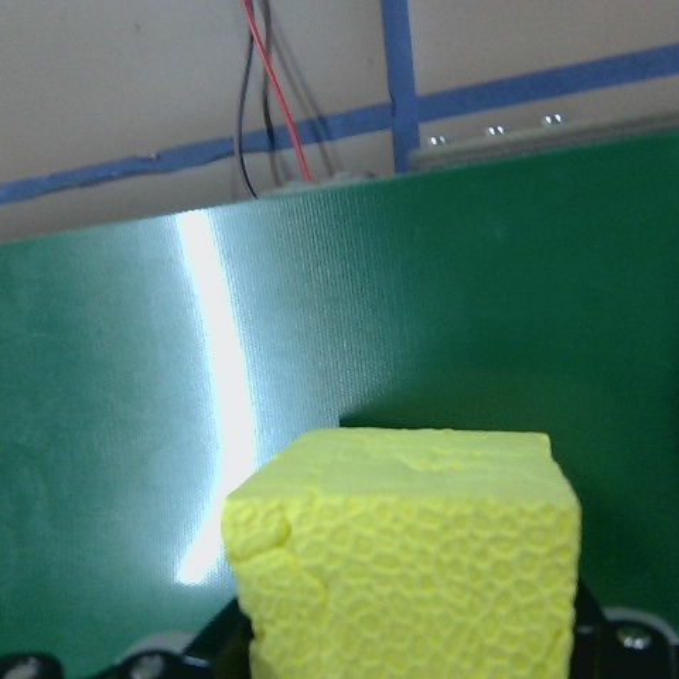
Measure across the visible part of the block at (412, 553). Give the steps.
Real size ≈ 6.3 cm
Endpoints: (224, 553), (579, 553)
Size in the image = 579 - 224 = 355 px
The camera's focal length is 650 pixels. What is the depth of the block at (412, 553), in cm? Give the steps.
Distance = focal length · real size / size in the image = 650 · 6.3 / 355 = 11.5 cm
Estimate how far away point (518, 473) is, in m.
0.126
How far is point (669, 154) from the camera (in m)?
0.148
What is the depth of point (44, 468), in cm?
20.8
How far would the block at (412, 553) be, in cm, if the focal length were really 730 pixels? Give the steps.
Distance = focal length · real size / size in the image = 730 · 6.3 / 355 = 13.0 cm
